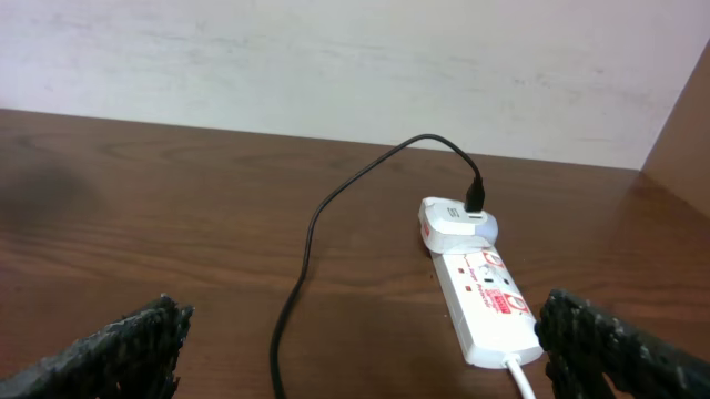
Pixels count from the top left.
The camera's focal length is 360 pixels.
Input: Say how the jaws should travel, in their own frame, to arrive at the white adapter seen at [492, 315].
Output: 11.1 centimeters right, then 13.4 centimeters down, then 15.1 centimeters forward.
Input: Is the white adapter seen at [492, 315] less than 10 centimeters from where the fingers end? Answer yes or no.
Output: No.
